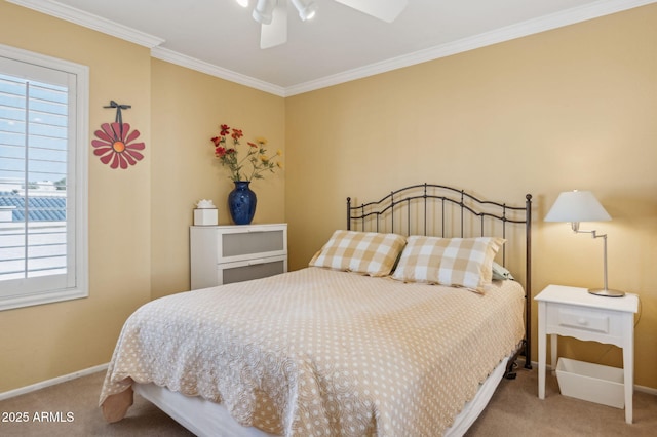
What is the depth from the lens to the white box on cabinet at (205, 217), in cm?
348.4
